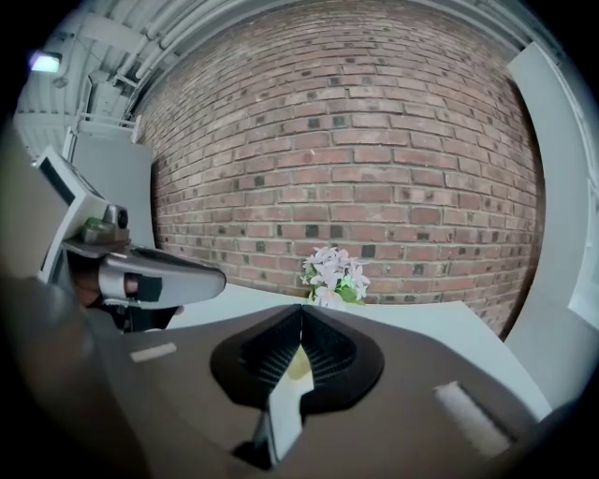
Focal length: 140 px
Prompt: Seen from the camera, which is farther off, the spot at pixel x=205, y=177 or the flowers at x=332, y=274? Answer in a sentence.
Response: The spot at pixel x=205, y=177 is the more distant one.

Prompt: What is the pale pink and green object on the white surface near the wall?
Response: It is a bunch of flowers.

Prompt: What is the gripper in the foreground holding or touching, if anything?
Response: A thin white and yellowish item

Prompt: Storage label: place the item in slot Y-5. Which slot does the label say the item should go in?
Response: The item should go in slot Y-5.

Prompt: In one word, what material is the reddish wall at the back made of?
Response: Brick

